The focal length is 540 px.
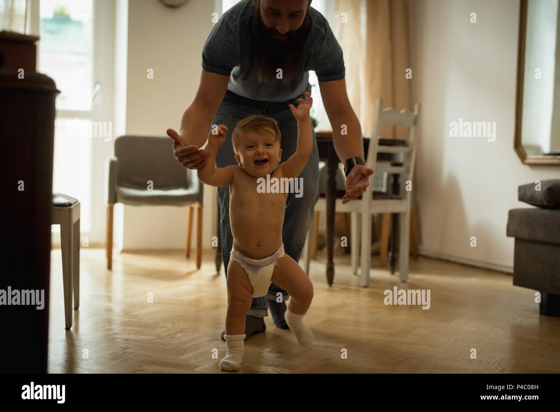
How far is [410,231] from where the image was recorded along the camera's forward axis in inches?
156

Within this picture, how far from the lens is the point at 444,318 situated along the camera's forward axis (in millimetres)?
2193

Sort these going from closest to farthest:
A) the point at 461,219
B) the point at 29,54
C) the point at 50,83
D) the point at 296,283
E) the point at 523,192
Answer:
1. the point at 50,83
2. the point at 29,54
3. the point at 296,283
4. the point at 523,192
5. the point at 461,219

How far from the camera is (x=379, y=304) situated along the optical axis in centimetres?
246

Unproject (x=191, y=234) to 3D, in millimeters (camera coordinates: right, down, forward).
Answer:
(-627, 202, 3822)

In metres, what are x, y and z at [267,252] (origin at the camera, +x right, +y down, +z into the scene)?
(-0.03, 0.13, 1.50)

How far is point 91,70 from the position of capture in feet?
13.7

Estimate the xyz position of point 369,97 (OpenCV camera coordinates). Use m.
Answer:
(0.70, -0.85, 4.21)

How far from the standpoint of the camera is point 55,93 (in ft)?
3.59

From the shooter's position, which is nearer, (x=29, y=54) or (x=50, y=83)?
(x=50, y=83)

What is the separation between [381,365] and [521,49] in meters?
2.52

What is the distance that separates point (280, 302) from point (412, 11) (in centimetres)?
320

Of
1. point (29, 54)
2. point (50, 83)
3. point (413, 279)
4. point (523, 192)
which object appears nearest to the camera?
point (50, 83)

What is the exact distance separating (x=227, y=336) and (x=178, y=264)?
202 centimetres

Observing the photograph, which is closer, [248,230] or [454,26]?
[248,230]

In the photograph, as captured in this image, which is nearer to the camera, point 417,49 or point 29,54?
point 29,54

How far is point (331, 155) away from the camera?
9.28ft

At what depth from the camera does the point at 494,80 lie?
351 centimetres

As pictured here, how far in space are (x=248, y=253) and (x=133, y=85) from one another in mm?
2848

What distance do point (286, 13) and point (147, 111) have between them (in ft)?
9.25

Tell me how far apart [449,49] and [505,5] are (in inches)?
21.1

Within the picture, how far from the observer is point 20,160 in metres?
1.06

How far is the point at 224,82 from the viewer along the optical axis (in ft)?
5.32
